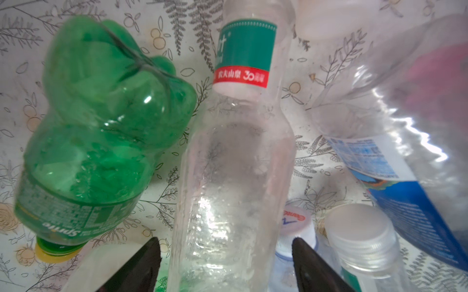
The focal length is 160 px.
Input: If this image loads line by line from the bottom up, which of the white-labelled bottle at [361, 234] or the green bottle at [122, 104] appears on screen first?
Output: the white-labelled bottle
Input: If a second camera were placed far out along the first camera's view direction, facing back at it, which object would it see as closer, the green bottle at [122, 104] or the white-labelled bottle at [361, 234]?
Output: the white-labelled bottle
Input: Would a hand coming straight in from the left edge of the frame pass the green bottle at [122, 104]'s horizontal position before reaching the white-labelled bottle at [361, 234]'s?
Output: yes
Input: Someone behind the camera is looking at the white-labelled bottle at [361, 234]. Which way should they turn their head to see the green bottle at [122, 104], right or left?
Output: left
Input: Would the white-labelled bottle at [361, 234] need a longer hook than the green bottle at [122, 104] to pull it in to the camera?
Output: yes
